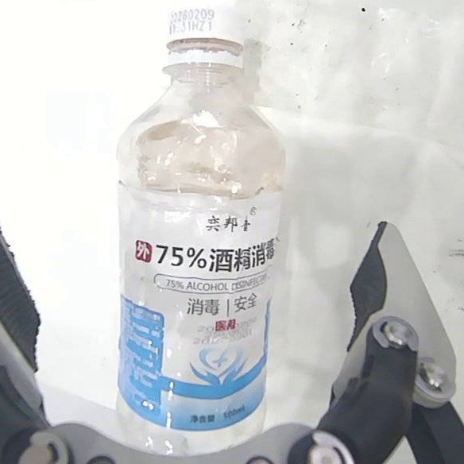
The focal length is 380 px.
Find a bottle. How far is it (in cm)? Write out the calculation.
Location: (200, 164)
Endpoints: (120, 230), (277, 230)
Size in pixels = 277 - 120 = 157 px
True size: about 5.7 cm
Distance from the camera = focal length * true size / size in pixels = 380 * 5.7 / 157 = 13.8 cm
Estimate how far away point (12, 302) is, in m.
0.103
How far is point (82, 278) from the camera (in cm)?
21.2
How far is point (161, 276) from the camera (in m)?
0.130
